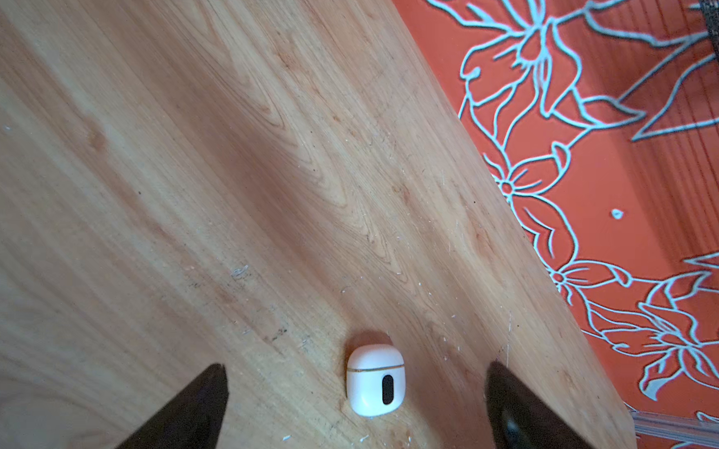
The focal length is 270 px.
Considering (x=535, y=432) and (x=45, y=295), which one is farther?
(x=45, y=295)

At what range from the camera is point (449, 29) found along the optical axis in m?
0.45

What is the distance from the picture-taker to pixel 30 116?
0.14 m

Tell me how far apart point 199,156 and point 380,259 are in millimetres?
177

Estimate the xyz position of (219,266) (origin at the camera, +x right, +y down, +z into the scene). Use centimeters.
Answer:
(-9.2, 2.6, 18.0)

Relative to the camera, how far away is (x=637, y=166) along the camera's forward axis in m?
0.44

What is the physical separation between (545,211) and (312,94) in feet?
1.64

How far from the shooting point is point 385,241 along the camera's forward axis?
287 mm

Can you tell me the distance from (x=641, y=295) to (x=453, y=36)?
0.58m

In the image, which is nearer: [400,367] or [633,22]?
[400,367]

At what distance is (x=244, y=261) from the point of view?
7.51 inches

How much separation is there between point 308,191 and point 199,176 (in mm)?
85

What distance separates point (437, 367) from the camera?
0.29m

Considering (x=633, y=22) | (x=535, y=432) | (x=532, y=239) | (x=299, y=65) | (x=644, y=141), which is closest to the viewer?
(x=535, y=432)

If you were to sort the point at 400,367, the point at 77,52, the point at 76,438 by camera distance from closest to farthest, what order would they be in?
the point at 76,438
the point at 77,52
the point at 400,367

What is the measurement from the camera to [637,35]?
1.174 feet

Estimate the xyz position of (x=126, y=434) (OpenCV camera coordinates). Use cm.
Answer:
(-11.5, 9.6, 13.3)

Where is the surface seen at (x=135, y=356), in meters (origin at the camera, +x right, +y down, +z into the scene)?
(-0.118, 0.065, 0.142)

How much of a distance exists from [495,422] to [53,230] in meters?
0.21

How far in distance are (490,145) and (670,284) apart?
0.40 meters

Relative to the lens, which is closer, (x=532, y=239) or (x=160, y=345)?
(x=160, y=345)

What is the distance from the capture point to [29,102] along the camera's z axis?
140 millimetres

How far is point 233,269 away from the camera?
0.18m
